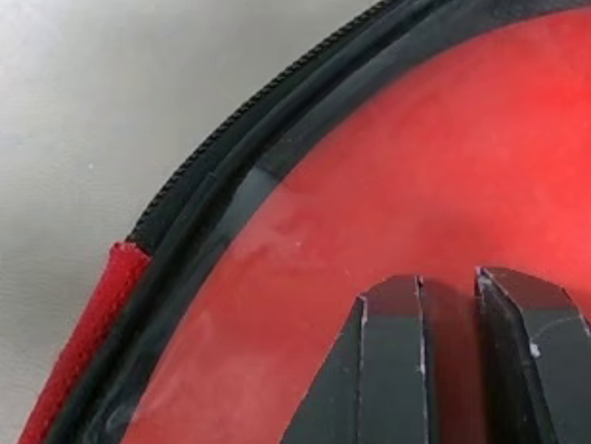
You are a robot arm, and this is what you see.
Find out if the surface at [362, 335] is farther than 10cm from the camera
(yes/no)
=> No
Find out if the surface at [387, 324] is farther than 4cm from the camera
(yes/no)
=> Yes
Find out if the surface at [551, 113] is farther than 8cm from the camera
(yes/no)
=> Yes
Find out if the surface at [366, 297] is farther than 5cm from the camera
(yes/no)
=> Yes
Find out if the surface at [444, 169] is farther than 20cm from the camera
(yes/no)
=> No
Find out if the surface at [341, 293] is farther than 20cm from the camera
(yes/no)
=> No
